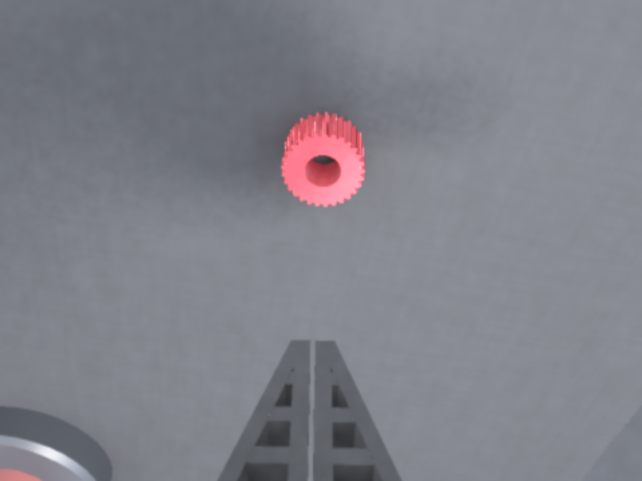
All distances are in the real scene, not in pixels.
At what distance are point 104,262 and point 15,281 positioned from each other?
0.137 ft

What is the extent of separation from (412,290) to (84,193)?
13.2 cm

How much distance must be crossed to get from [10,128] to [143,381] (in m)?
0.131

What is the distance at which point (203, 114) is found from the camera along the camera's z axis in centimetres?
21.1

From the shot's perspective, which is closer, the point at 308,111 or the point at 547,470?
the point at 308,111

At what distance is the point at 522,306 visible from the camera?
256 mm

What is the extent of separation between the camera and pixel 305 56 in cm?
19.9

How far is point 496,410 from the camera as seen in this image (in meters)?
0.295

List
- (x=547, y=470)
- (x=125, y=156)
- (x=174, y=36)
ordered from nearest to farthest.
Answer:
(x=174, y=36)
(x=125, y=156)
(x=547, y=470)

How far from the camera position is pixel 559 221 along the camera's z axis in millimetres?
232

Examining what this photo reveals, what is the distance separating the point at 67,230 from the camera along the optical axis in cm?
24.1

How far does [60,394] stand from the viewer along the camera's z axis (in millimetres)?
300

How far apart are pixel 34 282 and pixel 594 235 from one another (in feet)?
0.729

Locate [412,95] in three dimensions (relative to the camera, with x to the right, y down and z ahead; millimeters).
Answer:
(29, -47, 205)

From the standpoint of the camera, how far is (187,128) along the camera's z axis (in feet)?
0.703

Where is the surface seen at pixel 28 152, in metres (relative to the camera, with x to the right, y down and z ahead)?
(-0.103, -0.031, 0.222)

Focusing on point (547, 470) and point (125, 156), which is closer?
point (125, 156)
